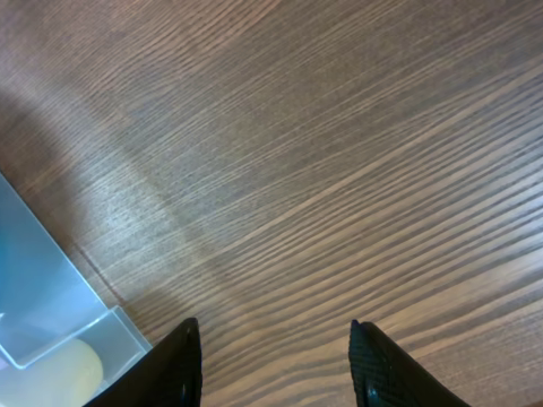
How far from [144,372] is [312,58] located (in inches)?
8.62

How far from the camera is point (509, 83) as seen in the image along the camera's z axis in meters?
0.22

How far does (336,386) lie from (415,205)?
6.30 inches

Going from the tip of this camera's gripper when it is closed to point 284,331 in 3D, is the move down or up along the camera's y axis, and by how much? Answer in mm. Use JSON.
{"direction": "down", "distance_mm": 67}

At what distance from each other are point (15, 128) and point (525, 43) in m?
0.37

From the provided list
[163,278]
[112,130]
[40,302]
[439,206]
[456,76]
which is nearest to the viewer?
[456,76]

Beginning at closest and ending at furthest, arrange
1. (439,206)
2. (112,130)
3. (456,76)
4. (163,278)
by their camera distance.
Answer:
(456,76) < (439,206) < (112,130) < (163,278)

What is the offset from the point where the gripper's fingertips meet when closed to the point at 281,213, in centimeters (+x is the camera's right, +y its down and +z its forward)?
(0.4, -2.8, 17.3)

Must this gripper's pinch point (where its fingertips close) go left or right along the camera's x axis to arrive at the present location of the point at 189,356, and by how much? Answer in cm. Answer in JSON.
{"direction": "left", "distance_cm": 2.1}

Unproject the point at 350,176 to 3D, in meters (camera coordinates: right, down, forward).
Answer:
(0.055, -0.018, 0.252)

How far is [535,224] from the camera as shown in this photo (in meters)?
0.23

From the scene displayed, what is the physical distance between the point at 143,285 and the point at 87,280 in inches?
2.04

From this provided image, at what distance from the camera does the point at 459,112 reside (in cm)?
22.8

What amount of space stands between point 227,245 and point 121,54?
0.519ft

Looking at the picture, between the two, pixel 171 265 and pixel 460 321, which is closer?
pixel 460 321

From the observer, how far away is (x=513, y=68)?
21.6 cm

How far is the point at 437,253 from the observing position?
0.25 m

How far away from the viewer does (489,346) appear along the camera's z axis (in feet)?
0.85

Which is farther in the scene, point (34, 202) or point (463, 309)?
point (34, 202)

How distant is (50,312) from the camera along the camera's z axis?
33.2 cm

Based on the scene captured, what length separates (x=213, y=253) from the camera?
287 millimetres

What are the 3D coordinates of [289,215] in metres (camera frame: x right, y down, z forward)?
(0.013, 0.009, 0.267)

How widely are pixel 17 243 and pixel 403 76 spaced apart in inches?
13.16

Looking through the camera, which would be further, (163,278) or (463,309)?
(163,278)

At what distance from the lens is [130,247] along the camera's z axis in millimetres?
301

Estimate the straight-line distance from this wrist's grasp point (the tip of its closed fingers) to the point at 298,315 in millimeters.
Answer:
198

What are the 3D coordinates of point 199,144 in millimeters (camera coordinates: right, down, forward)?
(-52, -43, 268)
